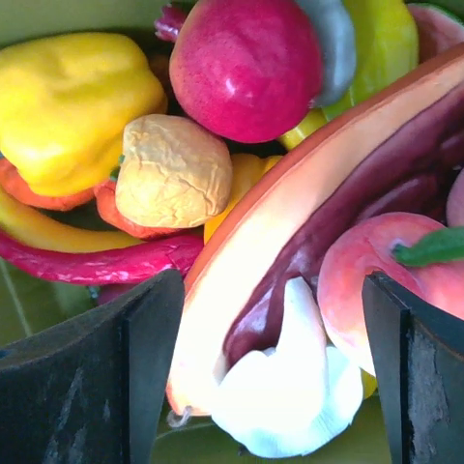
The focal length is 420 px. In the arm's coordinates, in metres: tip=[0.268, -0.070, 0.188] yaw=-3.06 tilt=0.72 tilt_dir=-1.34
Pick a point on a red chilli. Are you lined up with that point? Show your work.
Red chilli: pixel (128, 265)
Where the gripper would land if it went straight down: (293, 247)
Gap right in the image ≈ -0.107 m
Gap up in the image ≈ -0.019 m
Image right, in the arm's axes = (cos(yaw), sin(yaw)) = (cos(-3.06), sin(-3.06)) = (-0.997, -0.082)
Image up, in the arm's axes = (-sin(yaw), cos(yaw)) = (0.082, -0.997)
Move = gap right * image right + gap up * image up = -0.107 * (-0.997, -0.082) + (-0.019) * (0.082, -0.997) = (0.105, 0.028) m
Goal = tip + move = (0.268, -0.070) + (0.105, 0.028) = (0.373, -0.042) m
Length of the move = sqrt(0.105^2 + 0.028^2) = 0.109 m
Lined up (within 0.02 m)? 0.109 >= 0.02, so no
